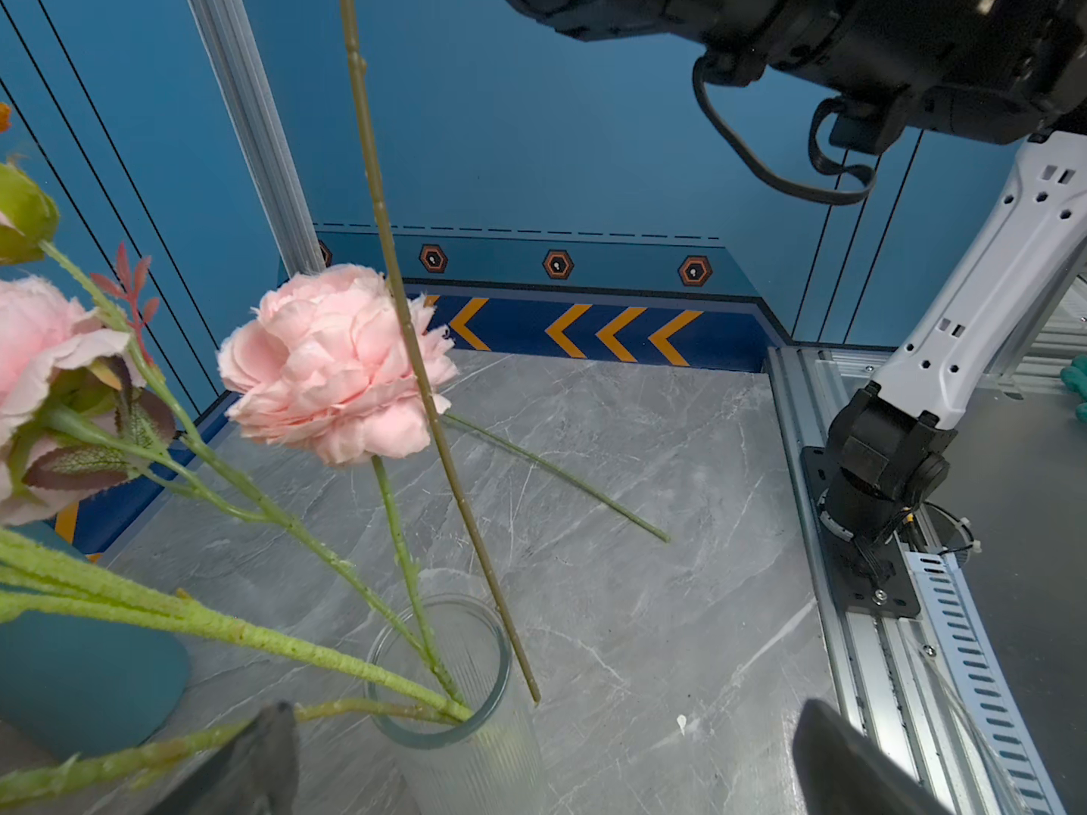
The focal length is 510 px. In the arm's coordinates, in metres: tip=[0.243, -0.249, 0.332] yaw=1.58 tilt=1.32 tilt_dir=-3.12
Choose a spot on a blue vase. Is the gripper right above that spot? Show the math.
Blue vase: at (52, 685)
Spot straight below the gripper: below the image
Error right in the image ≈ -0.337 m
Error up in the image ≈ 0.121 m
Image right, in the arm's axes = (cos(yaw), sin(yaw)) = (cos(1.58), sin(1.58)) = (-0.009, 1.000)
Image up, in the arm's axes = (-sin(yaw), cos(yaw)) = (-1.000, -0.009)
Move = error right × image right + error up × image up = -0.337 × (-0.009, 1.000) + 0.121 × (-1.000, -0.009) = (-0.118, -0.338) m
Target = tip + move = (0.243, -0.249) + (-0.118, -0.338) = (0.125, -0.587) m
Length of the move = √((-0.118)² + (-0.338)²) = 0.358 m
Lined up (within 0.02 m)? 0.358 ≥ 0.02, so no
